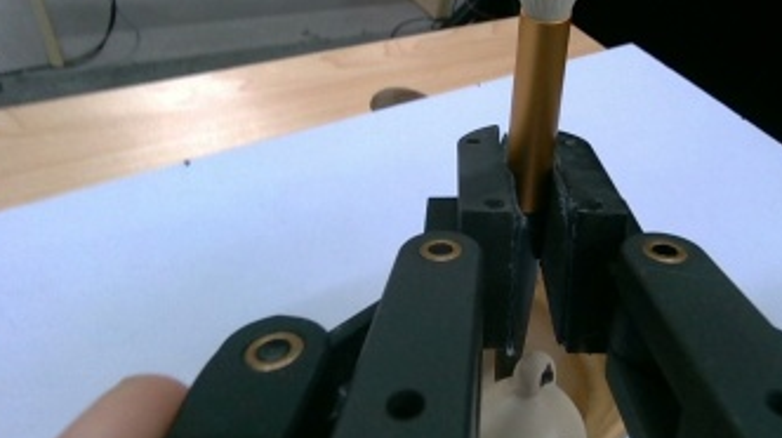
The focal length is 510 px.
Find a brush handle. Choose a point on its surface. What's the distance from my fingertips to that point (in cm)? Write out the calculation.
Where the fingertips would meet: at (514, 174), depth ~ 11.2 cm
Brush handle: at (542, 36), depth ~ 8.4 cm
Forward = object depth - fingertip depth = 8.4 - 11.2 = -2.8 cm
Right of the fingertips ~ 0.2 cm
Down from the fingertips ~ -2.3 cm
Distance = sqrt(forward**2 + right**2 + down**2) = sqrt((-2.8)**2 + 0.2**2 + (-2.3)**2) = 3.6 cm
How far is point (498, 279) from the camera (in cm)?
8.3
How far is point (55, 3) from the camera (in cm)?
144.0
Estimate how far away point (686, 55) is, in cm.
102.8
